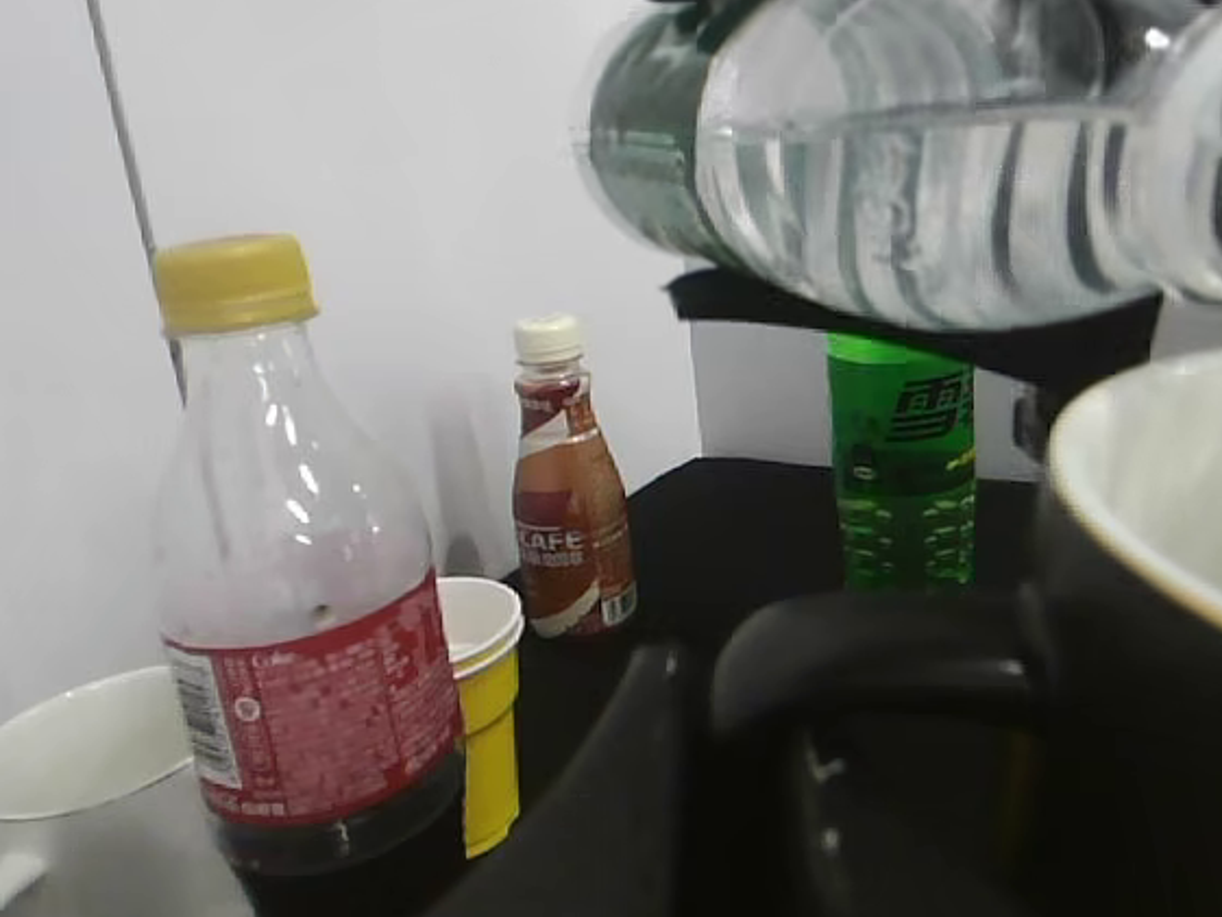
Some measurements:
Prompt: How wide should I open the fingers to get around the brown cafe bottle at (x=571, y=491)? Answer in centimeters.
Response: about 5.1 cm

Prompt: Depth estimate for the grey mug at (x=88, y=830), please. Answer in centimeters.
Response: about 30.1 cm

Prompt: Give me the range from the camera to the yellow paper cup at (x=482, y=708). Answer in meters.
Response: about 0.374 m

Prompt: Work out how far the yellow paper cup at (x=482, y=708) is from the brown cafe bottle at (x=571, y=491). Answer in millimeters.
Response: about 155 mm

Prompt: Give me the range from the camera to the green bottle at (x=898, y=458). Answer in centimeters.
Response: about 45.6 cm

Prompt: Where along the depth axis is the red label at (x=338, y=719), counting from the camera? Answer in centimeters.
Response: about 23.6 cm

